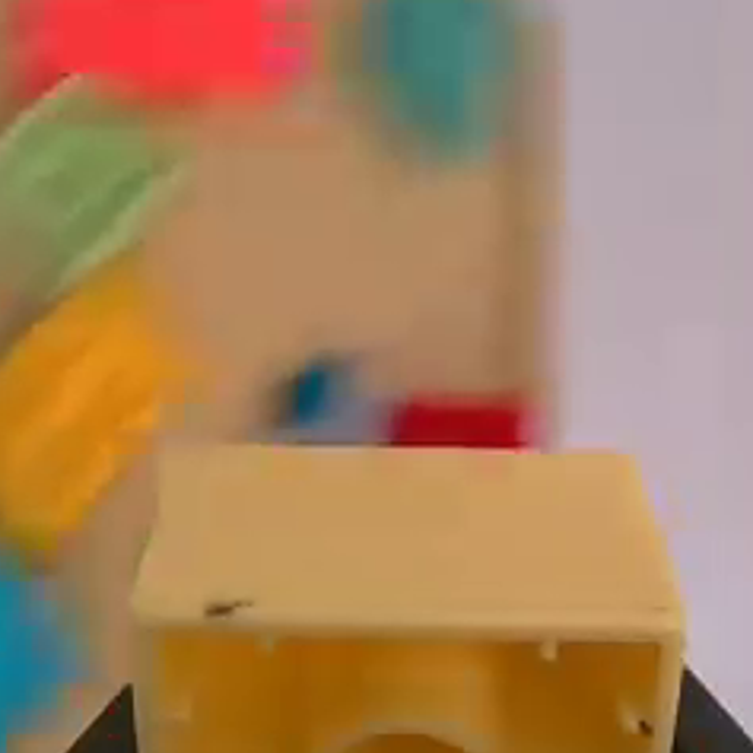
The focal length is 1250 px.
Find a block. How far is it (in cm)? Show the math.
Location: (408, 656)
Edge pixels: (141, 741), (668, 741)
Size in pixels = 668 − 141 = 527 px
Real size ≈ 3.1 cm
Depth = focal length × real size ÷ size in pixels = 1250 × 3.1 ÷ 527 = 7.4 cm
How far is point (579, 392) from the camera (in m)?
0.295
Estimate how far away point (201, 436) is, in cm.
27.7
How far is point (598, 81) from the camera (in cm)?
31.2
